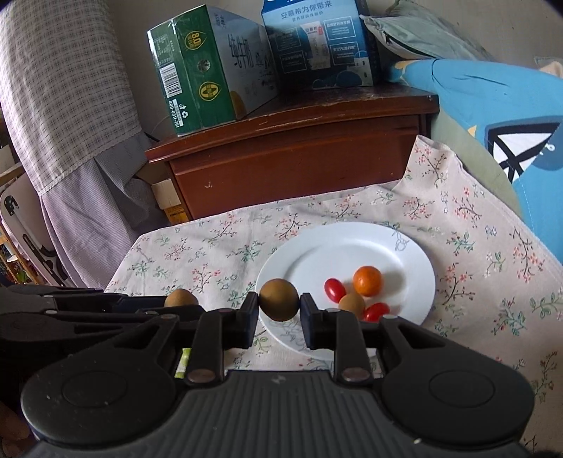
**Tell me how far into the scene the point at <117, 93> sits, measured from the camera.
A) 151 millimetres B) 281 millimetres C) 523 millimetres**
C

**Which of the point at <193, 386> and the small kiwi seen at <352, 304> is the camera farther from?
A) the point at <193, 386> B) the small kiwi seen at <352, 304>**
B

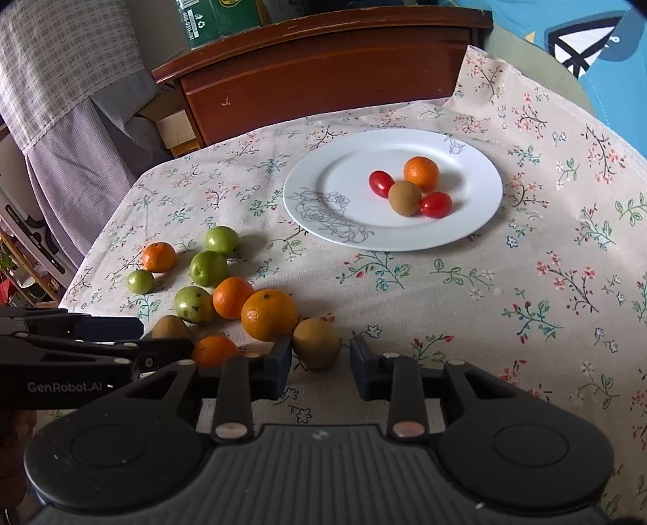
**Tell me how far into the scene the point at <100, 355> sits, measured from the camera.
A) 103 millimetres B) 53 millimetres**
A

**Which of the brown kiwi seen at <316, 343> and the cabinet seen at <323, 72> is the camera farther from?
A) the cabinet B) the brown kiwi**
A

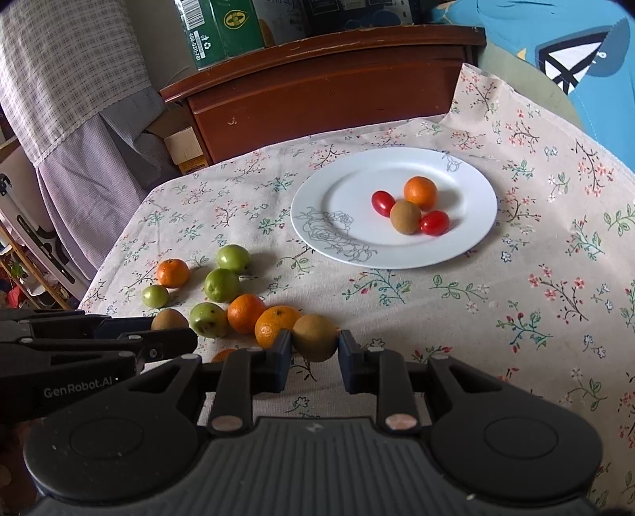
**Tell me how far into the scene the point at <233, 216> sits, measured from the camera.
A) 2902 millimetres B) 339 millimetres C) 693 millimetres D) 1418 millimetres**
B

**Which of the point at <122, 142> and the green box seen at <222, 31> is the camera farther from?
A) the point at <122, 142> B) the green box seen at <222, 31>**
A

